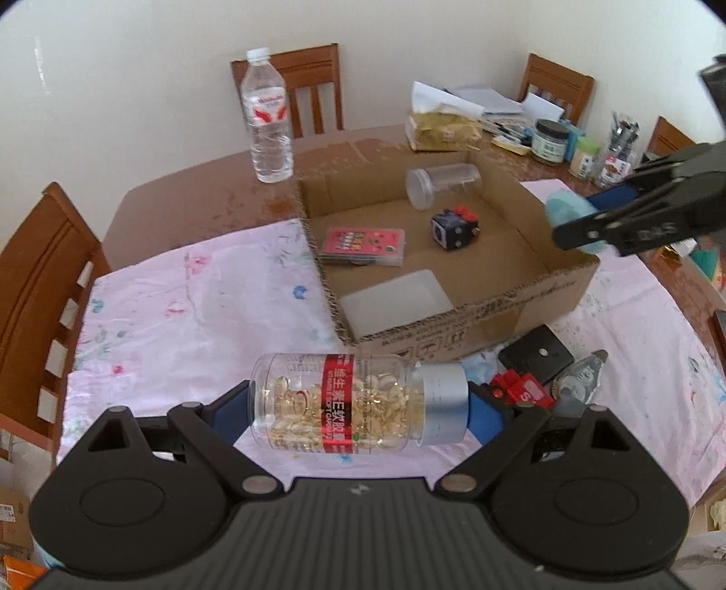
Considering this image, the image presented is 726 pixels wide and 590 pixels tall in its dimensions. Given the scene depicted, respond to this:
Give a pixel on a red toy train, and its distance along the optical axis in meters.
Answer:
[522, 392], 0.237 meters

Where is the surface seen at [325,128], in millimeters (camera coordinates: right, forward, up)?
(-132, 1167, 676)

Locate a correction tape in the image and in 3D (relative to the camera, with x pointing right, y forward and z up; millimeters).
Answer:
[581,379], at (202, 255, -68)

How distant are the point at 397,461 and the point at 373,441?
0.139 m

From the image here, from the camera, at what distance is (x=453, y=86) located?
4.034ft

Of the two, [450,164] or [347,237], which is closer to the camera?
[347,237]

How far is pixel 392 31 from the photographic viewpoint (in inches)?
38.69

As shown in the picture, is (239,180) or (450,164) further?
(239,180)

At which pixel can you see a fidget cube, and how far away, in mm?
[456,229], 340 mm

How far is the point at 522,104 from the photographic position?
3.953ft

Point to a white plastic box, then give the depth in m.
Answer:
[394, 304], 0.265 m

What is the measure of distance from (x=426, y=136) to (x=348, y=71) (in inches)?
32.20

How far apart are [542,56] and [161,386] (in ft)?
5.798

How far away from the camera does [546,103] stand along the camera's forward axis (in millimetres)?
1087

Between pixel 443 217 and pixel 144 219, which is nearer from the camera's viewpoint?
pixel 443 217

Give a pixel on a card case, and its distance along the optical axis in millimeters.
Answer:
[363,245], 351 millimeters

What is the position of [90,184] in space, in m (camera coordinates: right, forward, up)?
(-1.100, 0.987, 0.493)

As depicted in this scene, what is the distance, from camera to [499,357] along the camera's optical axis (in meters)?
0.285

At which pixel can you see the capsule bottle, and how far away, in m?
[358,404], 0.119 m

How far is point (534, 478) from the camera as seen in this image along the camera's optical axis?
0.184ft

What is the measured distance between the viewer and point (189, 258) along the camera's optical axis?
0.390 meters

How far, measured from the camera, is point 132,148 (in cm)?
97.8

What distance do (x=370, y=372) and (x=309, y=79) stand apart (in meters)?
1.222
